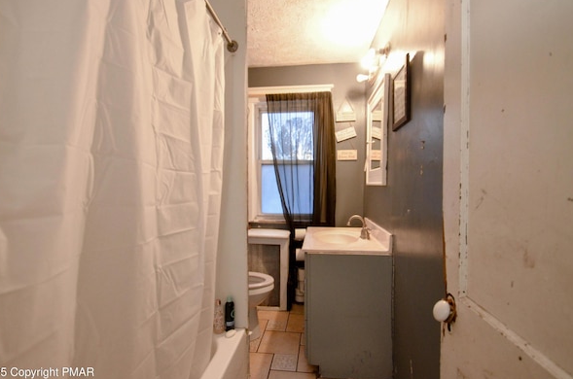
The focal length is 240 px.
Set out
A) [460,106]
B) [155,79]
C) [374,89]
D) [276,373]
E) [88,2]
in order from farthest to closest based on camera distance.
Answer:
[374,89] → [276,373] → [155,79] → [460,106] → [88,2]

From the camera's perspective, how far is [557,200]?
0.35 meters

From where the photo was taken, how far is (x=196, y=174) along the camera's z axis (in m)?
0.89

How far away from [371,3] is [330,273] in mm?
1909

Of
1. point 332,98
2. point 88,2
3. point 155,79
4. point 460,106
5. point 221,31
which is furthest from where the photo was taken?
point 332,98

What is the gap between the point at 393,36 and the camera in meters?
1.55

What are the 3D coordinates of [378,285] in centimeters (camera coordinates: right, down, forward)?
(60, 62, 158)

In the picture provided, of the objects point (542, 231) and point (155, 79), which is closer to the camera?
point (542, 231)

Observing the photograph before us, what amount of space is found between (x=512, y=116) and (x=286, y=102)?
89.4 inches

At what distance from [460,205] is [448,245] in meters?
0.12

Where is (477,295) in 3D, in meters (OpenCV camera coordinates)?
(0.41, 0.23, 0.53)

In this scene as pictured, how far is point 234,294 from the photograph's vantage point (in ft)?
4.27

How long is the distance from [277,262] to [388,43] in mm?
2116

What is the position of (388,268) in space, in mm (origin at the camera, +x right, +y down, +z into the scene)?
(662, 513, 1572)

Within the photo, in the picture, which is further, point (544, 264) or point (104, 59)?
point (104, 59)

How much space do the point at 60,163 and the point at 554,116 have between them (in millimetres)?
813

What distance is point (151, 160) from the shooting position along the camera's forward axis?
2.19 ft

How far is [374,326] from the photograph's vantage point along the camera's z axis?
1583 mm

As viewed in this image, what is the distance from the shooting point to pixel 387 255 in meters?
1.57

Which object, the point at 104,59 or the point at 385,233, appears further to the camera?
the point at 385,233

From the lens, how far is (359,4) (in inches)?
66.3

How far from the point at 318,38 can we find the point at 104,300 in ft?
7.56

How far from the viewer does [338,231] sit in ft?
7.46
